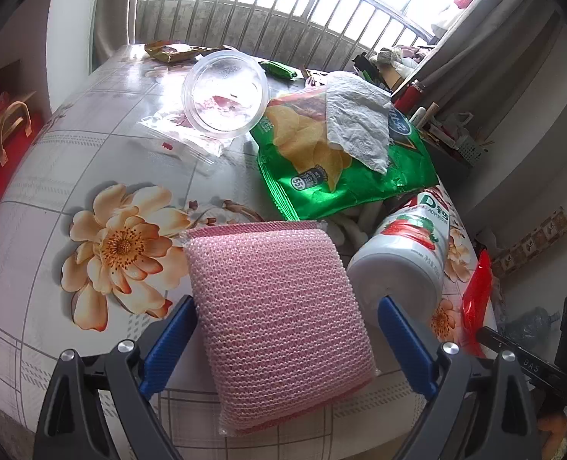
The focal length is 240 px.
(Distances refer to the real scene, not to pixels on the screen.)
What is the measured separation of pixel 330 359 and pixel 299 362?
0.050 feet

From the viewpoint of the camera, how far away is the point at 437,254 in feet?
0.39

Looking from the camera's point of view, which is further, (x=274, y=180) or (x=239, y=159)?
(x=239, y=159)

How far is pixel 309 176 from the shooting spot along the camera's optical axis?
0.544 ft

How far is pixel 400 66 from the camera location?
1.01m

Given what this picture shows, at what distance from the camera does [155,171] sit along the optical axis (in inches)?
6.37

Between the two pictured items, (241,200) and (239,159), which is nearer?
(241,200)

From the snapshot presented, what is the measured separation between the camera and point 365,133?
17.7 cm

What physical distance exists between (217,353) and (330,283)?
0.206ft

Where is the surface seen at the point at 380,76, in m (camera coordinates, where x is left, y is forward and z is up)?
(-0.633, 1.203, 1.010)

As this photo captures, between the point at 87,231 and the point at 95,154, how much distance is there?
0.268 ft

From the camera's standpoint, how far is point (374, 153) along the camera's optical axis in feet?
0.56

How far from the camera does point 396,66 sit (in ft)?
3.43

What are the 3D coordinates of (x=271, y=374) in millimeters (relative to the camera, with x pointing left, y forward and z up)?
(5, 84, -59)

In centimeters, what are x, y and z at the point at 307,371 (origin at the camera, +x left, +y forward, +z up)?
(-1.0, 8.8, -6.1)

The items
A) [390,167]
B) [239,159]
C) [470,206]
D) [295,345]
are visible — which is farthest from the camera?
[470,206]

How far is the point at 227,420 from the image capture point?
0.247ft

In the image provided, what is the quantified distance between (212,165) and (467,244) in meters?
0.36

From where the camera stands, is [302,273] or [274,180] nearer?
[302,273]

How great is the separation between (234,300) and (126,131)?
0.20 metres

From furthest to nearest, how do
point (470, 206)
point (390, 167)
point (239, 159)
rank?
point (470, 206) → point (239, 159) → point (390, 167)

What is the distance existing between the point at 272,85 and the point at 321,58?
1727mm

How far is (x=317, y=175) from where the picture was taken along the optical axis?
6.47 inches
